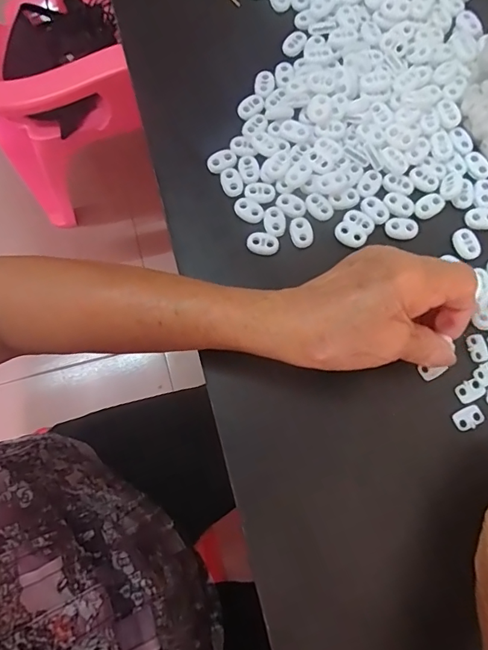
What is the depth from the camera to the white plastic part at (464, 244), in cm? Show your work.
Edges: (458, 230), (474, 259)
True span across the line of sight ≈ 2.4 cm
Span in the image = √((474 - 458)² + (259 - 230)²) = 33 px
Focal length ≈ 470 px
Distance = focal length × true span / span in the image = 470 × 2.4 / 33 = 34.2 cm
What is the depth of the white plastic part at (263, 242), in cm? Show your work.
Edges: (246, 243), (279, 243)
True span across the line of sight ≈ 2.4 cm
Span in the image = 279 - 246 = 33 px
Distance = focal length × true span / span in the image = 470 × 2.4 / 33 = 34.2 cm
